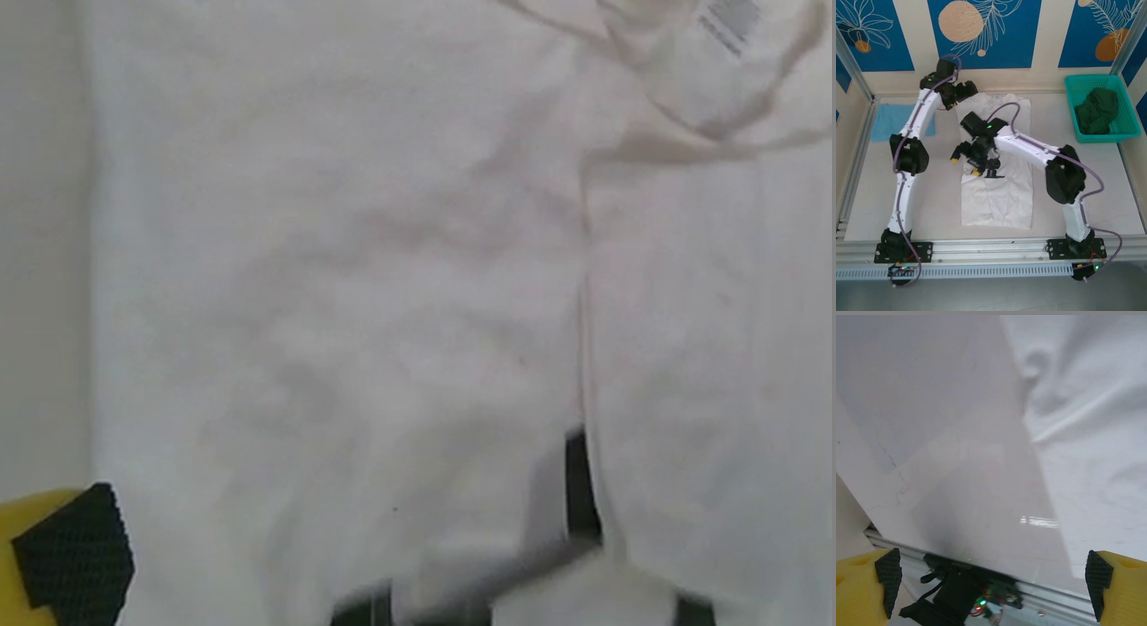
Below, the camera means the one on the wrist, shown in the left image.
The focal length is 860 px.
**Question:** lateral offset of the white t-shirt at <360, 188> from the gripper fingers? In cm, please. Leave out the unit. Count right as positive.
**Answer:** -5

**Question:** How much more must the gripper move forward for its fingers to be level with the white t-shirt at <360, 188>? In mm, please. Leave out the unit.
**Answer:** 175

